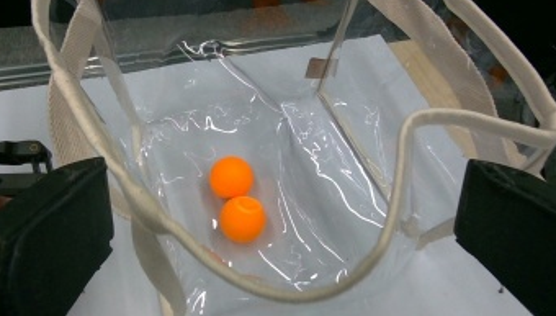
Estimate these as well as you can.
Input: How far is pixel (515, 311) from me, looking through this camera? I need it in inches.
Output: 13.0in
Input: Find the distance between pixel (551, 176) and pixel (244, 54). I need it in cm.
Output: 125.1cm
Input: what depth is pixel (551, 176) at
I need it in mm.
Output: 1234mm
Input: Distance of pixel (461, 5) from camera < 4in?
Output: Nope
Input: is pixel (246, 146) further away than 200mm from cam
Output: Yep
